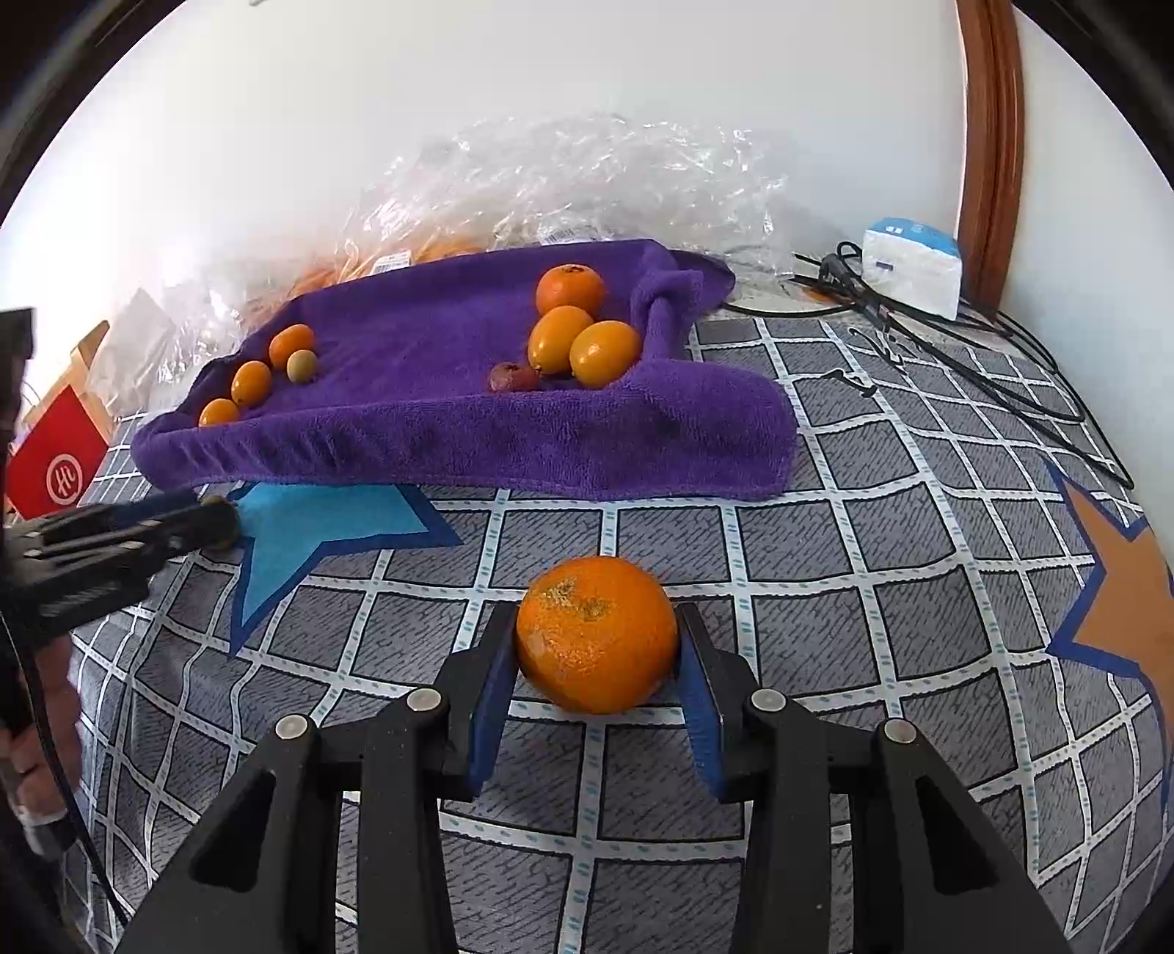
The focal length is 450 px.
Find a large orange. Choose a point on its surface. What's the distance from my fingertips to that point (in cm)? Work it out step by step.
Where the fingertips would meet: pixel (599, 624), depth ≈ 12.9 cm
Large orange: pixel (596, 624), depth ≈ 9.8 cm
Forward = object depth - fingertip depth = 9.8 - 12.9 = -3.1 cm
Right of the fingertips ≈ -0.1 cm
Down from the fingertips ≈ -0.9 cm
Distance = sqrt(forward^2 + right^2 + down^2) = sqrt((-3.1)^2 + (-0.1)^2 + (-0.9)^2) = 3.2 cm
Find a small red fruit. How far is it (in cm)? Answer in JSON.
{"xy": [507, 376], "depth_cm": 19.4}
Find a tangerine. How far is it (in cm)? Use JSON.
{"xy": [577, 286], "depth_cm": 24.1}
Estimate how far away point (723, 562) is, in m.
0.143
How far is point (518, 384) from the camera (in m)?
0.194
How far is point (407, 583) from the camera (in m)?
0.152
